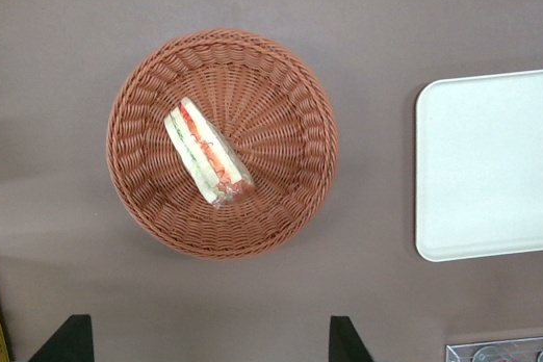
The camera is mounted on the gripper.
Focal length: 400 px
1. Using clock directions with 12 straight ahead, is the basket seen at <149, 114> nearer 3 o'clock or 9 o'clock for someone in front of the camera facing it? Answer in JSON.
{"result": "3 o'clock"}
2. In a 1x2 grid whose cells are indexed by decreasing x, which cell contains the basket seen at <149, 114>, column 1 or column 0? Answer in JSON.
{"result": "column 1"}
